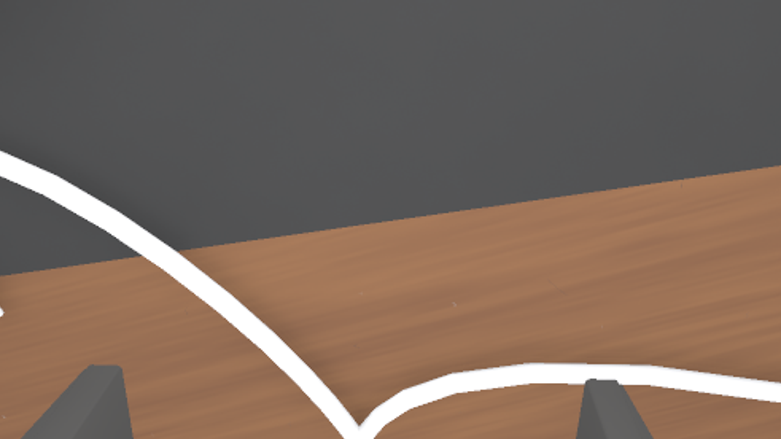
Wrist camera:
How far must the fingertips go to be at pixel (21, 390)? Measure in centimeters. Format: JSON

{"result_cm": 15.7}

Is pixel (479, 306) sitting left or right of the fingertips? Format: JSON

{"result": "right"}

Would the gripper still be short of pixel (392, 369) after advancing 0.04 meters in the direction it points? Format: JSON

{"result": true}

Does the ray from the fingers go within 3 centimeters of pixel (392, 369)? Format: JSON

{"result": false}

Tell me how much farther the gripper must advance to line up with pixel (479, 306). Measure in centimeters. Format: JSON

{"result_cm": 7.6}

